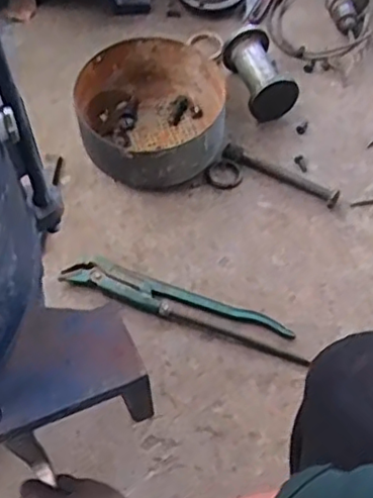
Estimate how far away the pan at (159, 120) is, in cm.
112.7
